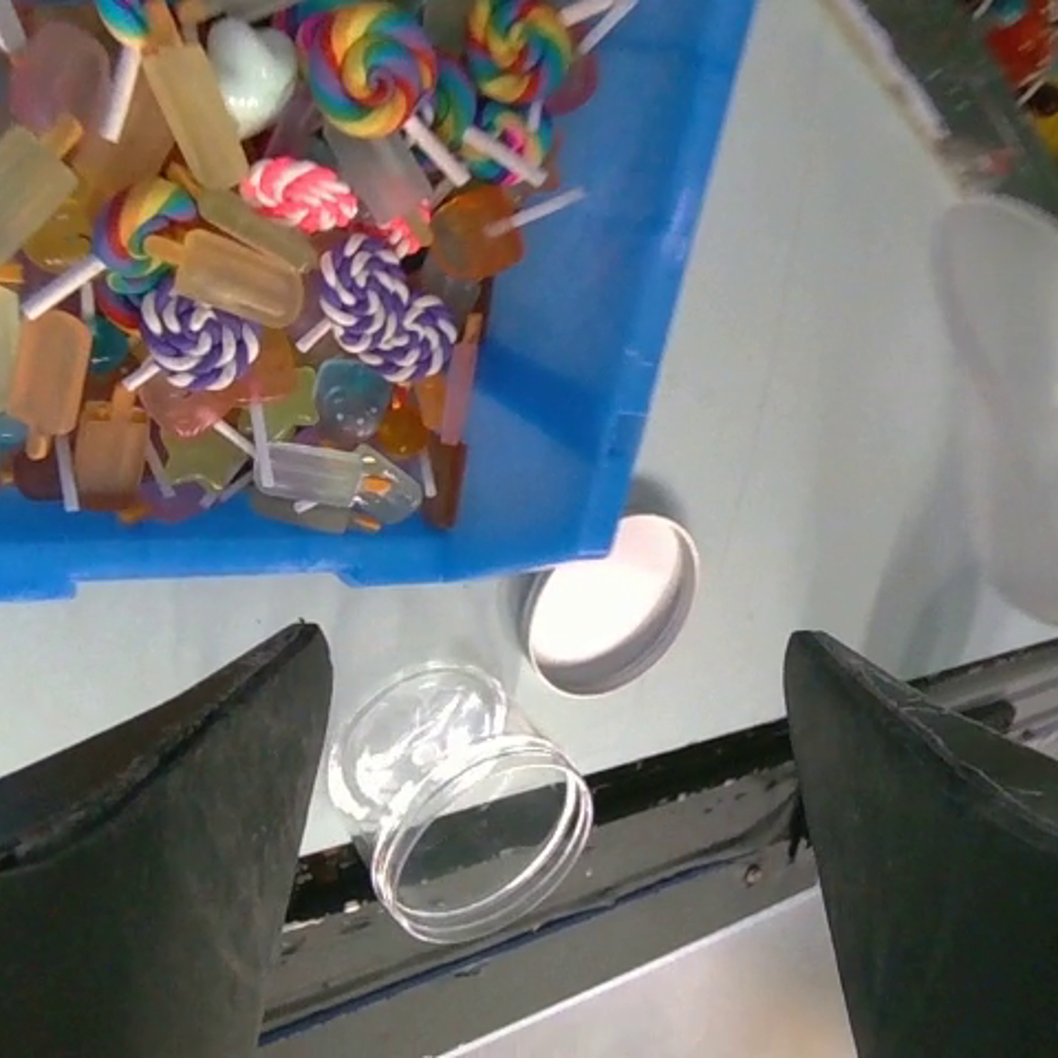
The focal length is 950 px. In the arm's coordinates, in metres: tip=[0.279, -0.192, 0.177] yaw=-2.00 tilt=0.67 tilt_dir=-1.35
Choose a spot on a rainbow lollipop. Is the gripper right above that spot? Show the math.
Rainbow lollipop: at (369, 104)
Going straight down, the gripper lands at: (296, 404)
Gap right in the picture ~ 0.018 m
Gap up in the picture ~ 0.071 m
Picture right, in the arm's axes = (cos(yaw), sin(yaw)) = (cos(-2.00), sin(-2.00)) = (-0.416, -0.909)
Picture up, in the arm's axes = (-sin(yaw), cos(yaw)) = (0.909, -0.416)
Move = gap right * picture right + gap up * picture up = 0.018 * (-0.416, -0.909) + 0.071 * (0.909, -0.416) = (0.057, -0.046) m
Goal = tip + move = (0.279, -0.192) + (0.057, -0.046) = (0.336, -0.238) m
Length of the move = sqrt(0.057**2 + (-0.046)**2) = 0.073 m
Lined up (within 0.02 m)? 0.073 >= 0.02, so no
